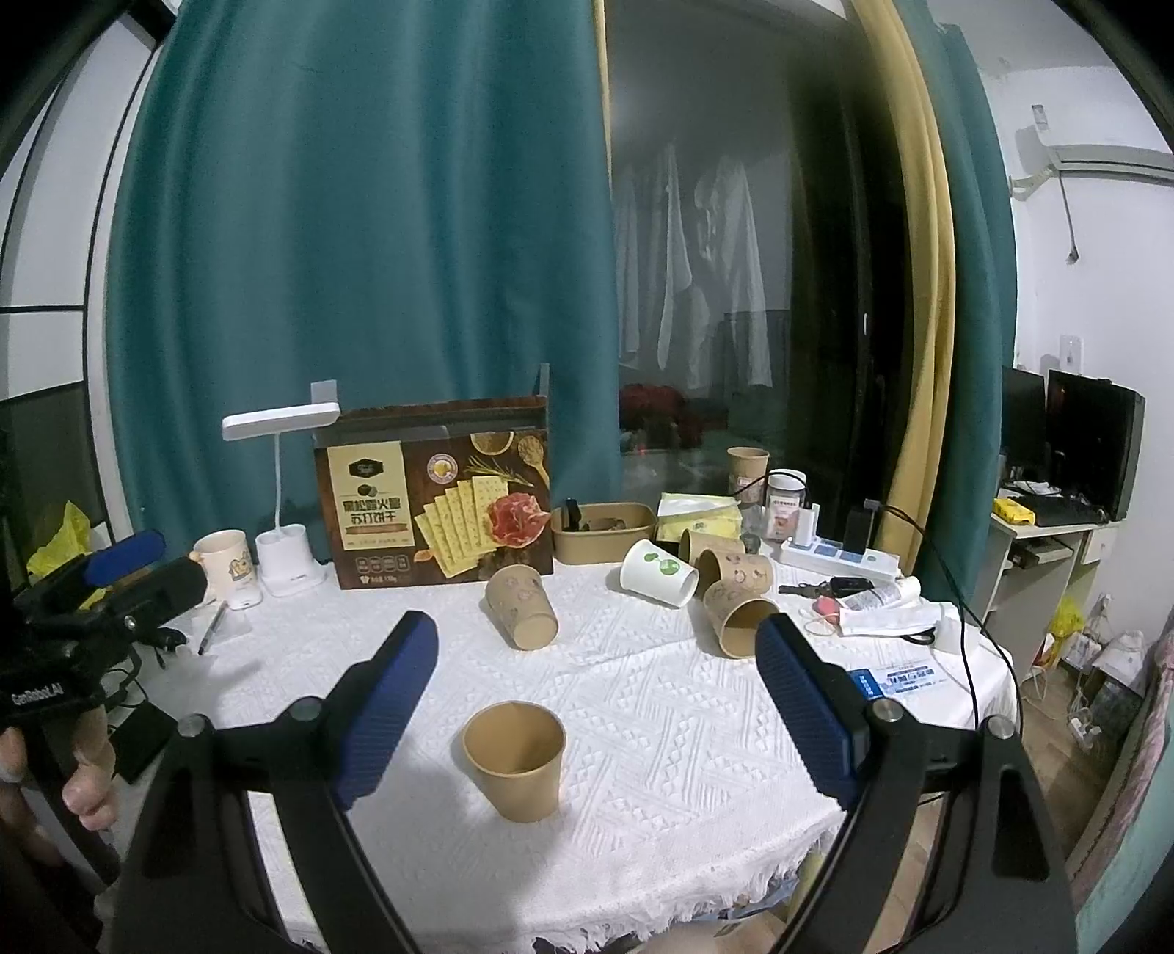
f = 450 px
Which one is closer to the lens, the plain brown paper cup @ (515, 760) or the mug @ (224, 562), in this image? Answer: The plain brown paper cup
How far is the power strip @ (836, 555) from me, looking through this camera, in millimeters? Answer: Approx. 625mm
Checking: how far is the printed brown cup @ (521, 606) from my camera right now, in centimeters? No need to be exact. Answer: Approx. 49cm
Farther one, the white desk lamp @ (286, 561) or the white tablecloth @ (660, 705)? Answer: The white desk lamp
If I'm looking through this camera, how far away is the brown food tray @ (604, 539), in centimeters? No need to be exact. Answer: Approx. 69cm
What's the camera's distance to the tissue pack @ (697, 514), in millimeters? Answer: Approx. 665mm
